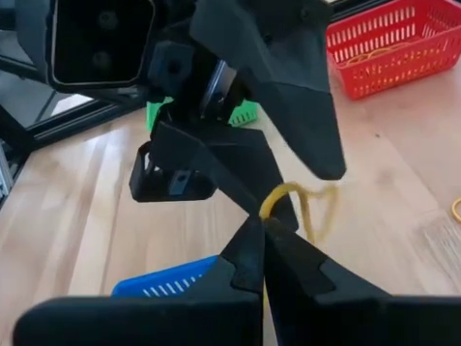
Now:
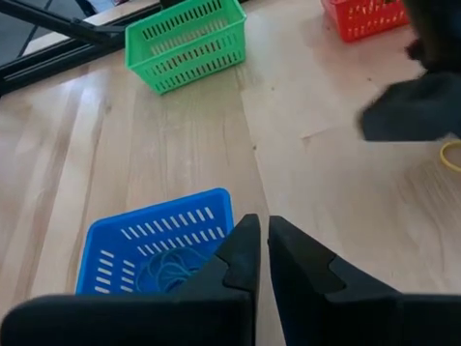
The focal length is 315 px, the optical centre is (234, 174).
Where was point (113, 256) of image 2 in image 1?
hidden
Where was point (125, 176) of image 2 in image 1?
[145, 232]
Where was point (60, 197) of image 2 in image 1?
[83, 253]
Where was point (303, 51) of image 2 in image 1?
hidden
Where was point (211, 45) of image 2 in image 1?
hidden
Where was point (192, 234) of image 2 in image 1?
hidden
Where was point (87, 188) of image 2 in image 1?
[109, 244]
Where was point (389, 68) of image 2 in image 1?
[396, 124]
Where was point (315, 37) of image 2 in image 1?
hidden
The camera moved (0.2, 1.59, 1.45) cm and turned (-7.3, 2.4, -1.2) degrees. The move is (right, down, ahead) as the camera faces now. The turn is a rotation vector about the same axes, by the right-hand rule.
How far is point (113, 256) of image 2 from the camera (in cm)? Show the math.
In image 1: hidden, so can't triangulate
Depth ~ 24.4 cm
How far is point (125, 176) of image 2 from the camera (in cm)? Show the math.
In image 1: (145, 232)
Lens distortion: small
Corrected for the turn = (145, 232) rotated by (7.3, -2.4, 1.2) degrees = (131, 190)
Shift in y = 190 - 176 = 14 px
Pixels from centre = 190 - 174 = 16 px
Depth = (focal length * move down - pixels from centre * move ahead) / shift = (315 * 1.59 - 16 * 1.45) / 14 = (500.85 - 23.2) / 14 = 477.65 / 14 = 34.1 cm
